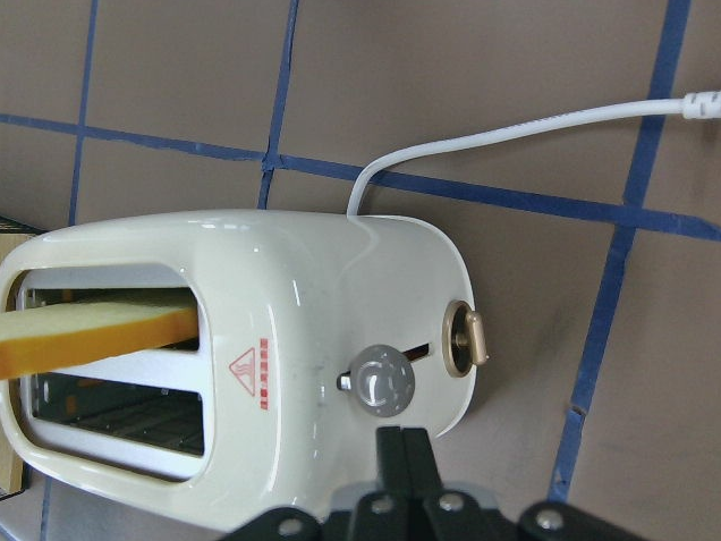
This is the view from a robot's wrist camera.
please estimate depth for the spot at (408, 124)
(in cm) roughly 32.7 cm
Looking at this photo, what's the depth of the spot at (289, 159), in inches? roughly 14.8 in
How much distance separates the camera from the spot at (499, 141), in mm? roughly 293 mm
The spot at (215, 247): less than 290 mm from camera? yep
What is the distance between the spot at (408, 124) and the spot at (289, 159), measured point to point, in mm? roughly 96 mm
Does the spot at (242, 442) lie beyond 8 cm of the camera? yep
